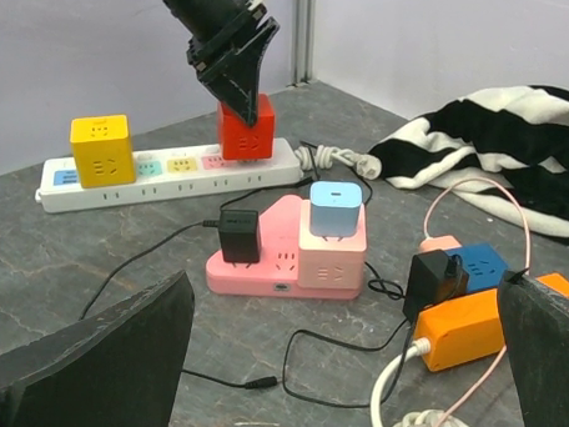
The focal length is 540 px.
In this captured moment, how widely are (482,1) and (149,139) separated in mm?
514

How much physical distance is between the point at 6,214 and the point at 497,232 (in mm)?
565

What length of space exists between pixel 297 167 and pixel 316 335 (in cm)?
26.6

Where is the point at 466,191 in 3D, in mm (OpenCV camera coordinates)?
(236, -28, 677)

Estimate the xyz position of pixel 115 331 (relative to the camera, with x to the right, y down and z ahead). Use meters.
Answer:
(-0.031, 0.022, 0.104)

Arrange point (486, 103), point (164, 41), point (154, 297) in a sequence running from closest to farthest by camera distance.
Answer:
point (154, 297), point (486, 103), point (164, 41)

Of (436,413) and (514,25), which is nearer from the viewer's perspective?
(436,413)

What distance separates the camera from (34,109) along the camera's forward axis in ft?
2.598

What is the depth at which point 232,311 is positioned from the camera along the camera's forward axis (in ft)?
1.696

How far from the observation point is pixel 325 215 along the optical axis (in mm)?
451

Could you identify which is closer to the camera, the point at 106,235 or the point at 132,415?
the point at 132,415

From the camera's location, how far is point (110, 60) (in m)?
0.828

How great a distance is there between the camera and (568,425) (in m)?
0.096

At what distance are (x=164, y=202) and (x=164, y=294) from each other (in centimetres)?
54.9

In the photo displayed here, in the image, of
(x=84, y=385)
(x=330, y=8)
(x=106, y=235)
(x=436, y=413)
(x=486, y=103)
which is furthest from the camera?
(x=330, y=8)

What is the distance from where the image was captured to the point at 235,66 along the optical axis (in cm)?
57.8

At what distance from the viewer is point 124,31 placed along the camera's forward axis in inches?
32.33

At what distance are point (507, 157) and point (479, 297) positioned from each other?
253 millimetres

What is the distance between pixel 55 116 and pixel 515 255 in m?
0.656

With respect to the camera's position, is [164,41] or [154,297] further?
[164,41]

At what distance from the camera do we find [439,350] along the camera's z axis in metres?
0.424

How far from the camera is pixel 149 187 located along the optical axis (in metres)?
0.654

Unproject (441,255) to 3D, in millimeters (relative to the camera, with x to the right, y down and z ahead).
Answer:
(137, 36, 457)
